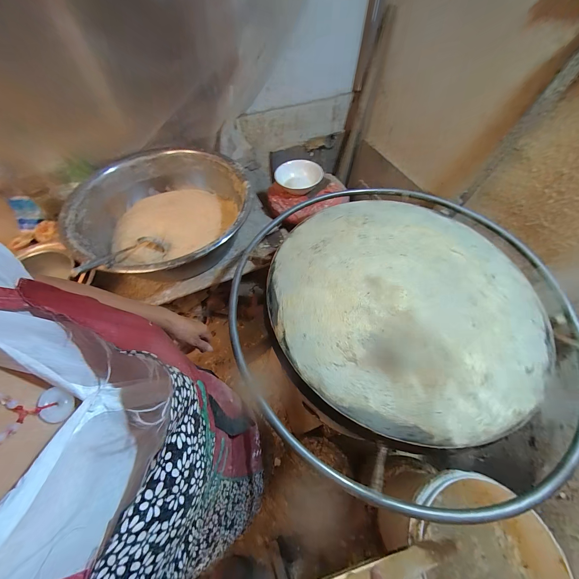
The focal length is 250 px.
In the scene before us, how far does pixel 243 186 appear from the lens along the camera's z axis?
88.2 centimetres

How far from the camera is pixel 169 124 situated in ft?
3.158

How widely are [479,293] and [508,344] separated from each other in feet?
0.421

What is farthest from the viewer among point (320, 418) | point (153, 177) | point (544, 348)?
point (153, 177)

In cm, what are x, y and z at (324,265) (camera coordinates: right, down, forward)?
(8.9, -6.0, 62.9)

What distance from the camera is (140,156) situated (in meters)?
0.982

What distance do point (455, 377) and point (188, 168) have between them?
3.732ft

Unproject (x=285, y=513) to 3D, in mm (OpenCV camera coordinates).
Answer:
(-17, 928, 1026)

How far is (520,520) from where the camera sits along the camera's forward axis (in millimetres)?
573

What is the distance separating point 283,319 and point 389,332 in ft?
0.757

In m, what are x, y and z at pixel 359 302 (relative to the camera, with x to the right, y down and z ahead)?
(0.161, 0.031, 0.572)

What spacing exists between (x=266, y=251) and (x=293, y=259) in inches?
10.48

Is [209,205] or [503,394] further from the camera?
[209,205]

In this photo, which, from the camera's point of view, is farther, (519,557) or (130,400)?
(519,557)

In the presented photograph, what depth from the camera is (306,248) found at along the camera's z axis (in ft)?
2.159

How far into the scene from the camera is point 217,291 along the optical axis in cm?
144.3

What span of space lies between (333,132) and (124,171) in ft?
3.061

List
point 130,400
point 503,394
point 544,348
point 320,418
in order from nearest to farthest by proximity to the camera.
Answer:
point 130,400 < point 503,394 < point 544,348 < point 320,418

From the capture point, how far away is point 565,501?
1.983 ft

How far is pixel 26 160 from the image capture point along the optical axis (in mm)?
863

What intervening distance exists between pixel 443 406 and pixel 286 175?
36.33 inches

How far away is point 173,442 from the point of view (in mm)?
194

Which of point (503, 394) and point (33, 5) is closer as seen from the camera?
point (503, 394)
